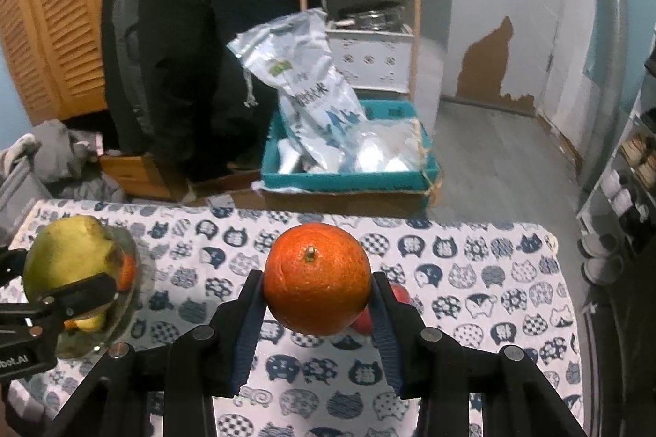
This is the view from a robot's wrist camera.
Operator: Is the red apple at pixel column 363, row 325 or is the orange at pixel column 316, row 273 the farther one from the camera?
Robot: red apple
Operator: Measure how far the red apple at pixel column 363, row 325 and the orange at pixel column 316, row 273 are from each other. In centimetres, please. Just the number.
Robot: 23.4
Operator: the orange at pixel column 316, row 273 how wide
In centimetres, please. Just the number.
Robot: 4.0
